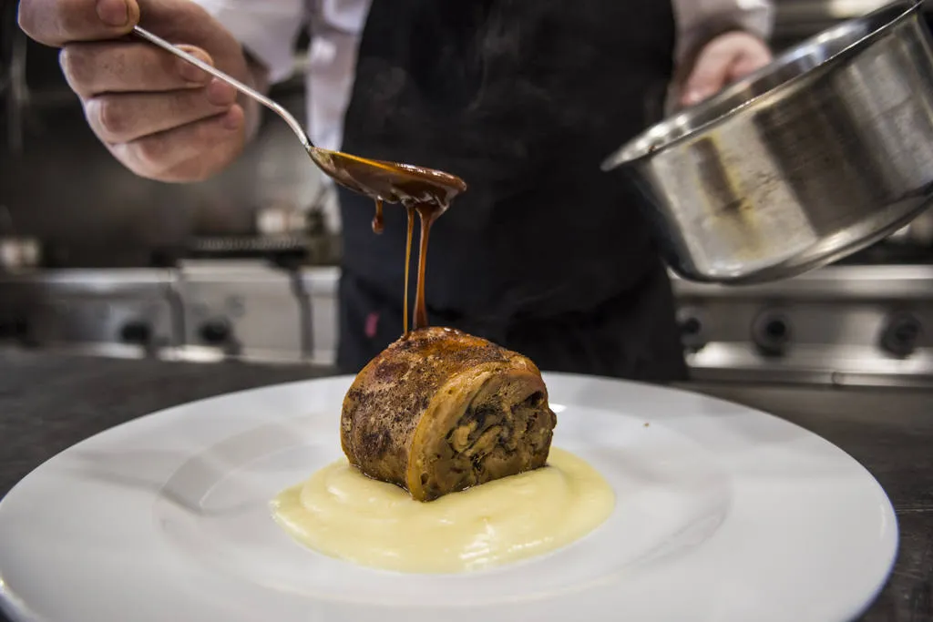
Input: What depth does the camera see the metal spoon at?
Output: about 33.3 centimeters
Input: Where along the depth axis is the roasted pork roll, counting from the camera?
Output: about 33.4 centimeters
Input: Is the creamy sauce on plate at 448,517 more distant from the camera than 58 centimeters? (yes/no)
Output: no
Input: Which is at a greater distance from the camera, point 641,76 or point 743,178?
Output: point 641,76
